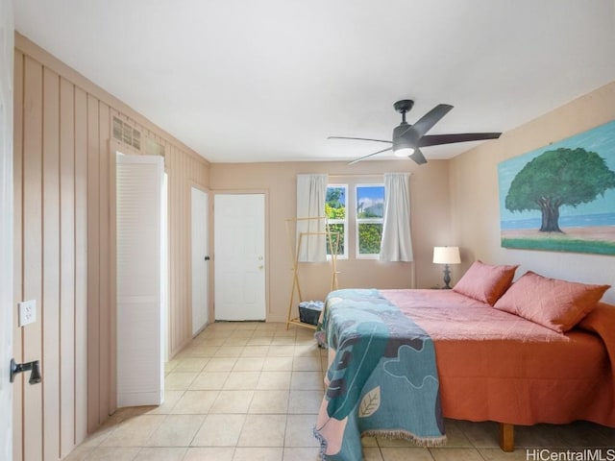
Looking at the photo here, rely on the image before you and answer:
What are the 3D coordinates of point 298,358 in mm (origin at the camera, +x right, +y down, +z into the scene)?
(-102, 1437, 3066)

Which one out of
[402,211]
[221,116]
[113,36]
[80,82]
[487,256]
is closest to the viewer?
[113,36]

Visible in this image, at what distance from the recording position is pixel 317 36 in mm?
1579

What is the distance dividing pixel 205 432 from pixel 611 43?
368 cm

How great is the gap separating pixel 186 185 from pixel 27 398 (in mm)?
2597

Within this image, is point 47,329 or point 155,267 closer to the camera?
point 47,329

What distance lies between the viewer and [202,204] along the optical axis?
412 cm

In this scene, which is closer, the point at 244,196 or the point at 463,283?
the point at 463,283

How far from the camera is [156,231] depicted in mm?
2264

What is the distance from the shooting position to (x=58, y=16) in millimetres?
1423

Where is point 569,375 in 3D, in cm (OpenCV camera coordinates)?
(162, 89, 169)

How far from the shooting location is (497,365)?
5.62 ft

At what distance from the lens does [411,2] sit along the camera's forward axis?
1355 millimetres

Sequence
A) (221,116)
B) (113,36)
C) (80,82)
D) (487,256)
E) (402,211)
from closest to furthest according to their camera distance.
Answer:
(113,36) → (80,82) → (221,116) → (487,256) → (402,211)

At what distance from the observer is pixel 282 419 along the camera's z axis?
2.08 m

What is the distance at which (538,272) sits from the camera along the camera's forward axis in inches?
107

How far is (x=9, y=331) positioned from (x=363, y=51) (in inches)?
84.0

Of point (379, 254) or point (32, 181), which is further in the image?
point (379, 254)

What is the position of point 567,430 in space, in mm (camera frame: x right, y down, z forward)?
(1819, 1402, 1915)

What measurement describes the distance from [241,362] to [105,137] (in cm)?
249

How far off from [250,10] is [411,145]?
4.85 feet

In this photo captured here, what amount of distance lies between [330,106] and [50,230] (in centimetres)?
225

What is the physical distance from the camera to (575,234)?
234 centimetres
